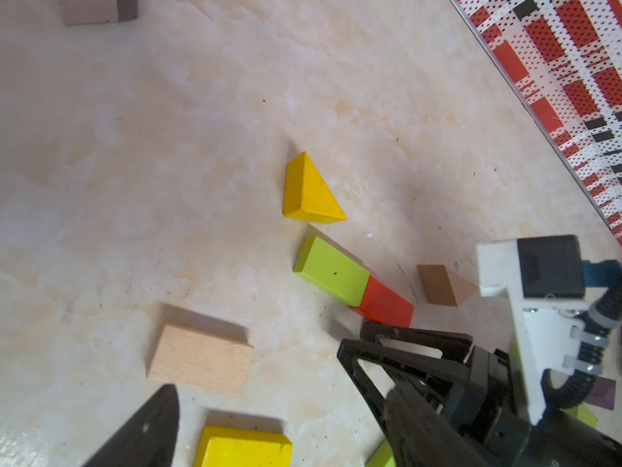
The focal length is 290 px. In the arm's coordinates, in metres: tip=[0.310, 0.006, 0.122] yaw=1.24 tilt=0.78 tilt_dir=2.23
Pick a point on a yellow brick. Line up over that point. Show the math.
Yellow brick: pixel (242, 460)
Going straight down, the gripper lands at: (209, 347)
Offset right in the image ~ 0.023 m
Offset up in the image ~ -0.066 m
Image right, in the arm's axes = (cos(yaw), sin(yaw)) = (cos(1.24), sin(1.24)) = (0.325, 0.946)
Image up, in the arm's axes = (-sin(yaw), cos(yaw)) = (-0.946, 0.325)
Move = offset right * image right + offset up * image up = 0.023 * (0.325, 0.946) + (-0.066) * (-0.946, 0.325) = (0.070, 0.000) m
New position = tip + move = (0.310, 0.006) + (0.070, 0.000) = (0.380, 0.006) m
Length of the move = sqrt(0.070**2 + 0.000**2) = 0.070 m
Already lined up (within 0.02 m)? 0.070 >= 0.02, so no
